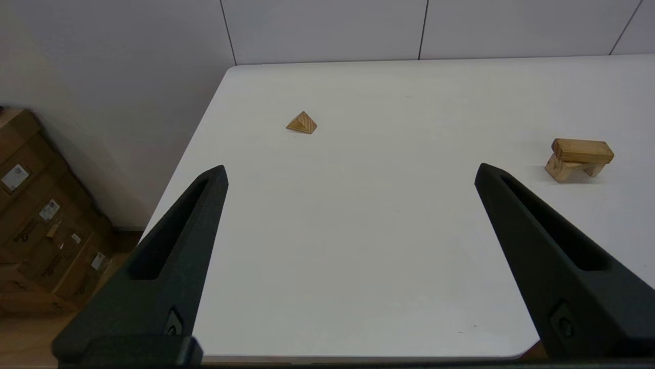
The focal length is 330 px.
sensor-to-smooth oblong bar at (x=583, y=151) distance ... 42 centimeters.
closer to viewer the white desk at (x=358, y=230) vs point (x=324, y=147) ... The white desk at (x=358, y=230).
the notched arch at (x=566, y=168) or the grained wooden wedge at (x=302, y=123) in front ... The notched arch.
